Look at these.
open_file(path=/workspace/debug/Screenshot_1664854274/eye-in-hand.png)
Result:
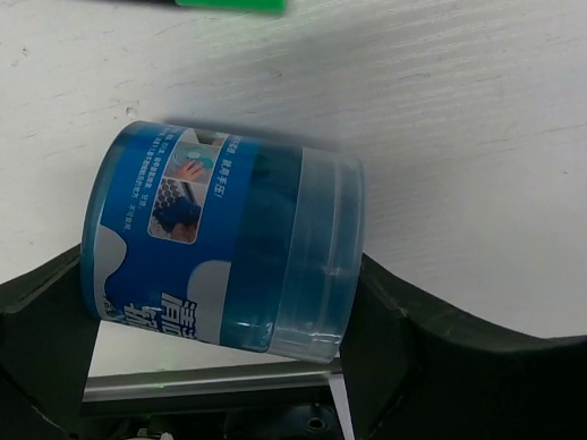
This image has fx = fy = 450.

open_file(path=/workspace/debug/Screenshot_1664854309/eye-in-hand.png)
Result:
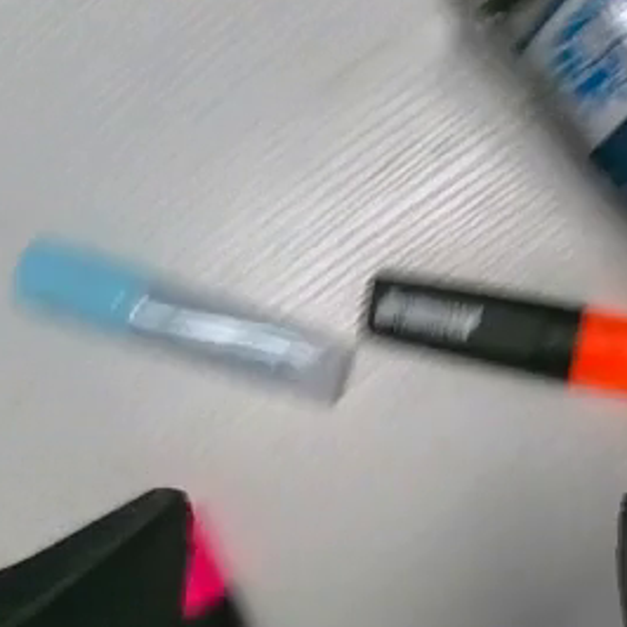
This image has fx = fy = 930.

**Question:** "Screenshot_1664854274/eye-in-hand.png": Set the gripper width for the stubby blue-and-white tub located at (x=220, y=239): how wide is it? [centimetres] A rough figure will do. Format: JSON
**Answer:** {"estimate_cm": 7}

